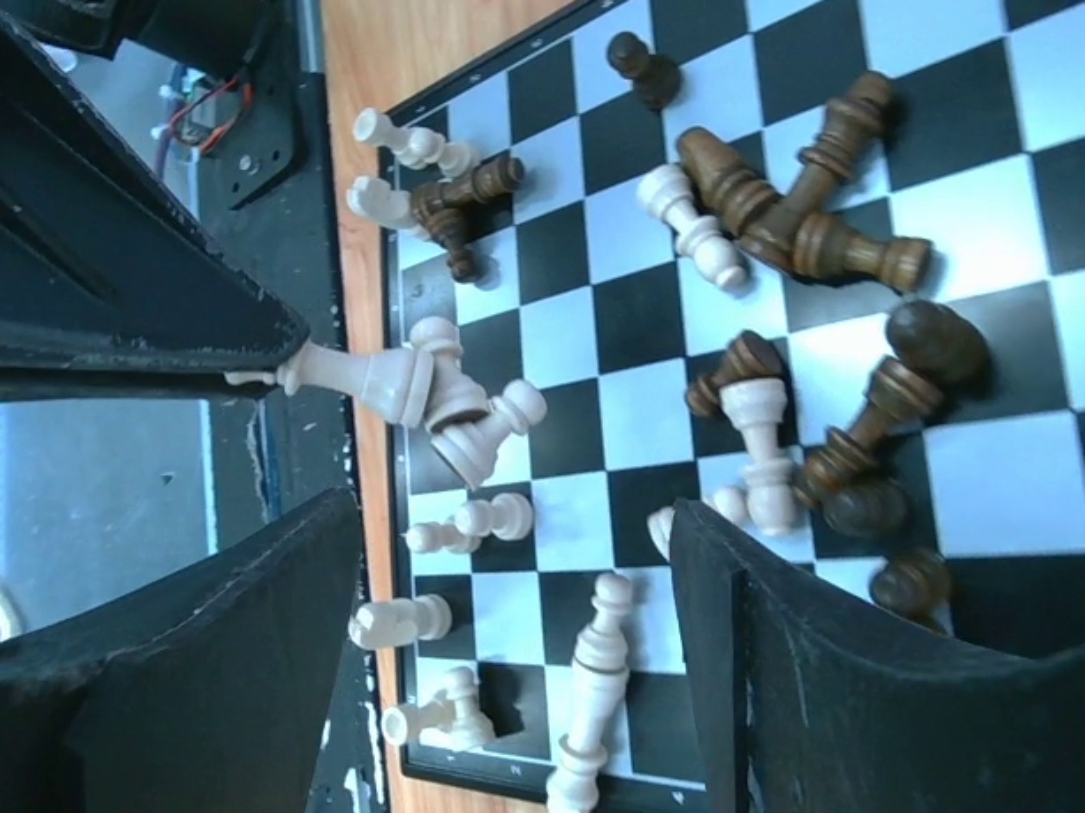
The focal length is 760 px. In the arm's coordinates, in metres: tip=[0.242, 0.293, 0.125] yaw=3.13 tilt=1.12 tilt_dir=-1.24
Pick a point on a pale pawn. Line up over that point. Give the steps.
Pale pawn: at (667, 195)
Going straight down, the gripper lands at: (711, 513)
Error right in the image ≈ -0.003 m
Error up in the image ≈ 0.094 m
Image right, in the arm's axes = (cos(yaw), sin(yaw)) = (cos(3.13), sin(3.13)) = (-1.000, 0.012)
Image up, in the arm's axes = (-sin(yaw), cos(yaw)) = (-0.012, -1.000)
Move = error right · image right + error up · image up = -0.003 · (-1.000, 0.012) + 0.094 · (-0.012, -1.000) = (0.002, -0.094) m
New position = tip + move = (0.242, 0.293) + (0.002, -0.094) = (0.244, 0.199) m
Distance to move = √(0.002² + (-0.094)²) = 0.094 m
Lined up before the move (within 0.02 m)? 0.094 ≥ 0.02, so no
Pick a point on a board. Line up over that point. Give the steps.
Board: at (1071, 159)
Going straight down, the gripper lands at: (711, 513)
Error right in the image ≈ 0.096 m
Error up in the image ≈ 0.080 m
Image right, in the arm's axes = (cos(yaw), sin(yaw)) = (cos(3.13), sin(3.13)) = (-1.000, 0.012)
Image up, in the arm's axes = (-sin(yaw), cos(yaw)) = (-0.012, -1.000)
Move = error right · image right + error up · image up = 0.096 · (-1.000, 0.012) + 0.080 · (-0.012, -1.000) = (-0.097, -0.079) m
New position = tip + move = (0.242, 0.293) + (-0.097, -0.079) = (0.145, 0.214) m
Distance to move = √((-0.097)² + (-0.079)²) = 0.125 m
Lined up before the move (within 0.02 m)? 0.125 ≥ 0.02, so no
